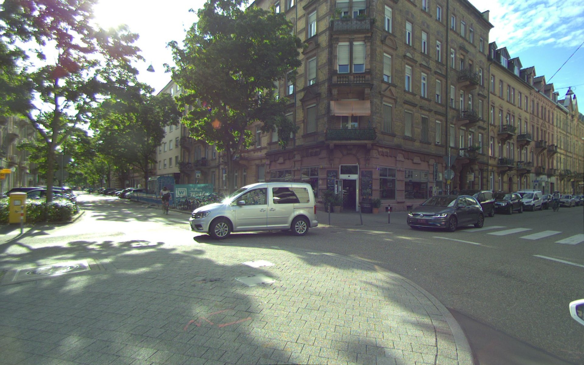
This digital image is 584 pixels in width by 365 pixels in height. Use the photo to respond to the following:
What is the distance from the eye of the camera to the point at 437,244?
26.9 ft

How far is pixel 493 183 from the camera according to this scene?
34.1 meters

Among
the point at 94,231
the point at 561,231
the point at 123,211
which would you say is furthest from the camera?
the point at 123,211

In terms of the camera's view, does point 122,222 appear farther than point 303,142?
No

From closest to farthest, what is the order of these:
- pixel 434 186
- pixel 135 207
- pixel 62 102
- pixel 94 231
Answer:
pixel 94 231 < pixel 62 102 < pixel 135 207 < pixel 434 186

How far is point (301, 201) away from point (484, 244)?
552 cm

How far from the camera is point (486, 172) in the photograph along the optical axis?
1287 inches

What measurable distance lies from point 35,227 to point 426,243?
13734mm

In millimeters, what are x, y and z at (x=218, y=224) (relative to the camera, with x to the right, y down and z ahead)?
(-2339, 1175, 9225)

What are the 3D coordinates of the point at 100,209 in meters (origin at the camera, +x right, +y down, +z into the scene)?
(-13.32, 1.61, 20.60)

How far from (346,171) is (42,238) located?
16300 millimetres

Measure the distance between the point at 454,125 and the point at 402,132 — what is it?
28.1 ft

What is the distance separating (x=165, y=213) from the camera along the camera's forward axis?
17716 millimetres

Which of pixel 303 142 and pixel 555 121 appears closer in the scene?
pixel 303 142

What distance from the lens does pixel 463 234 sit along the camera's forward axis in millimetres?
10412

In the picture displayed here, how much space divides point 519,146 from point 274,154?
3259 centimetres

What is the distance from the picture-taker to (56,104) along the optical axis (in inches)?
571

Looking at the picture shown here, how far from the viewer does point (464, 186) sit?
2888cm

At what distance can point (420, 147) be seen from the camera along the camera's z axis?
2409 centimetres

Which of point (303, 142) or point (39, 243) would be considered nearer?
point (39, 243)

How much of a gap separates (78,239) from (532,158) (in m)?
54.8

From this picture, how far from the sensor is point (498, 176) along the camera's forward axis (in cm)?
3541

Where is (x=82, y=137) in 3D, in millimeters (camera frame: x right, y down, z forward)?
(-22150, -4782, 31284)
